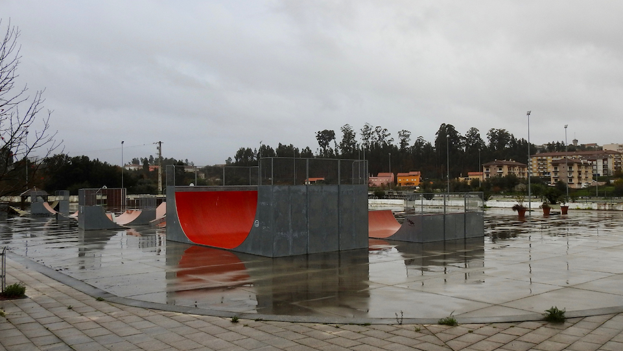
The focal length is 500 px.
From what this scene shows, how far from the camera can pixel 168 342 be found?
6.22 m

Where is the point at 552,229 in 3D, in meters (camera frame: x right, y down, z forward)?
(10.74, 2.43, 21.91)

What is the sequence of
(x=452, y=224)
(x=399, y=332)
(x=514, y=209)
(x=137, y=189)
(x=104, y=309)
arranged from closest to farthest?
(x=399, y=332) < (x=104, y=309) < (x=452, y=224) < (x=514, y=209) < (x=137, y=189)

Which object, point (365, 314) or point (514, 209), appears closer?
point (365, 314)

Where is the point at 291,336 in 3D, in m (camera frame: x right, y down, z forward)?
(-0.25, 2.03, 6.39)

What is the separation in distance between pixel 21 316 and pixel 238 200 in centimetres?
1167

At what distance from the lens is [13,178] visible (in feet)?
30.1

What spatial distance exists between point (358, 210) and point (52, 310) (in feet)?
31.4

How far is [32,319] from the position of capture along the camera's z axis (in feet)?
24.4

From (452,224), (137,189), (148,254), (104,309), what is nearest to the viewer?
(104,309)

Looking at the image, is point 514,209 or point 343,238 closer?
point 343,238

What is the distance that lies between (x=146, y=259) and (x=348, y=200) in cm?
601

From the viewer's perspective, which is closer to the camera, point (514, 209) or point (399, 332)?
point (399, 332)

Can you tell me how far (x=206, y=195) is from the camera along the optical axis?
2005cm

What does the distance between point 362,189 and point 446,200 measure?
4.41 metres

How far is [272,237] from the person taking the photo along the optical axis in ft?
46.3

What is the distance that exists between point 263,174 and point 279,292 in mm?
5283

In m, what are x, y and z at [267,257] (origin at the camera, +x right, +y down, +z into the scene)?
(-1.21, 2.29, 14.12)

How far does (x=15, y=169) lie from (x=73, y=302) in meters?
2.53

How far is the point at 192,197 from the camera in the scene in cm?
1991

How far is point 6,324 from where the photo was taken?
713cm

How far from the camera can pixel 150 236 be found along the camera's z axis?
815 inches

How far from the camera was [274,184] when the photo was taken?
1408 centimetres
